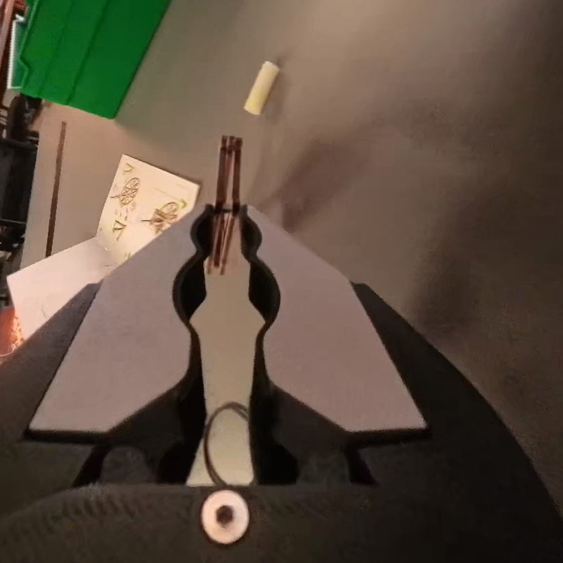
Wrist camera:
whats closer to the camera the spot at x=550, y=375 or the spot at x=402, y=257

the spot at x=550, y=375

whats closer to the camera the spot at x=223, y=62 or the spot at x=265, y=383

the spot at x=265, y=383

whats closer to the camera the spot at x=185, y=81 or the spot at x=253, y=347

the spot at x=253, y=347

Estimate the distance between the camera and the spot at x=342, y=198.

17.1 centimetres

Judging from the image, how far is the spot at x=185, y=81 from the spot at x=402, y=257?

23.9 centimetres

